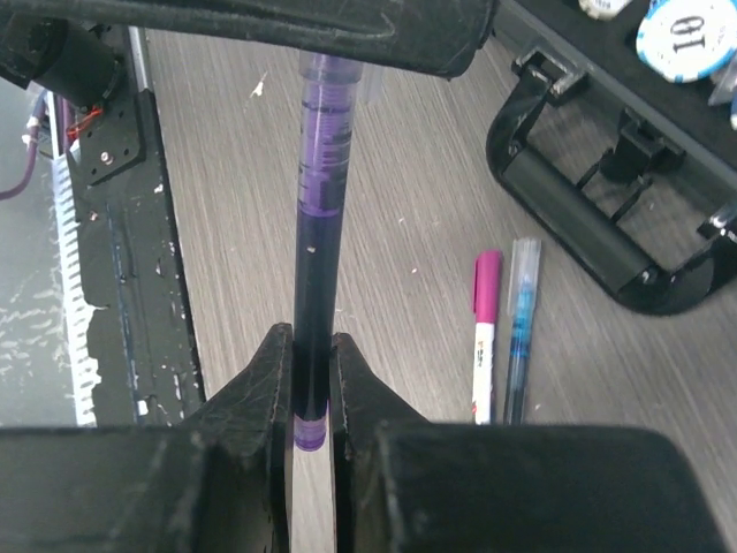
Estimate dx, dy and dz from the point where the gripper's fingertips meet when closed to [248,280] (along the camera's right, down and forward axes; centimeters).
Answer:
(-7.1, -1.7, 20.9)

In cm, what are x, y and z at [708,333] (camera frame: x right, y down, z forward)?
(16.5, 2.8, 25.7)

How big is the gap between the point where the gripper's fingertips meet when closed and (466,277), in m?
0.172

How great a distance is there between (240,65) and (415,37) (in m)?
0.366

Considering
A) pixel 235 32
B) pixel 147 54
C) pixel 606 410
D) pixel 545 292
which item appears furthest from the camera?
pixel 147 54

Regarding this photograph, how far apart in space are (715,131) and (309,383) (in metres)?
0.213

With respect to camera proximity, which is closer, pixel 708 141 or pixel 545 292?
pixel 708 141

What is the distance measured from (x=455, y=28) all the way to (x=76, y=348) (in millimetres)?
430

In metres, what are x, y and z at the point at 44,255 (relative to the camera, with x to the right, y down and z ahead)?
(-0.303, -0.020, 0.438)

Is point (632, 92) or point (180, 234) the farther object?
point (180, 234)

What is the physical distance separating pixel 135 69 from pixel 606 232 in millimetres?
412

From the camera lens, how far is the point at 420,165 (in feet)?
1.069

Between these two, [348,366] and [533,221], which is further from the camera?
[533,221]

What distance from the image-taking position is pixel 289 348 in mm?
124

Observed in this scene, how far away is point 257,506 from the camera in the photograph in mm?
60

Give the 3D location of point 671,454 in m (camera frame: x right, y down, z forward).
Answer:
(0.020, 0.012, 0.035)

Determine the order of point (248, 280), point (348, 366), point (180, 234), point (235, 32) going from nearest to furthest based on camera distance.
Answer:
point (235, 32) < point (348, 366) < point (248, 280) < point (180, 234)

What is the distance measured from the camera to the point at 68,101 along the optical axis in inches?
16.91

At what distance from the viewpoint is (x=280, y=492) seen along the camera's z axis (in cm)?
8.7

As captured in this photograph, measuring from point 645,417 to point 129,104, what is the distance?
1.461ft

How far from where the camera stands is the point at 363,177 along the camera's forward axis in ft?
1.110

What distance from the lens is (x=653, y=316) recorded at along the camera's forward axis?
26.6 cm

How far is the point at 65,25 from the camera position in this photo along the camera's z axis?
0.386m

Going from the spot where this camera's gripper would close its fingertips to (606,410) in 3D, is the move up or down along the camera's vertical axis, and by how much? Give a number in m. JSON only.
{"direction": "down", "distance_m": 0.049}

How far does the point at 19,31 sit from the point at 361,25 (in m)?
0.408

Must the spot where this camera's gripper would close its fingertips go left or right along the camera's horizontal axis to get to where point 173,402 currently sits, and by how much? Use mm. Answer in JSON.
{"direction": "left", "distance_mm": 130}

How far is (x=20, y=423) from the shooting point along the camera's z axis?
410mm
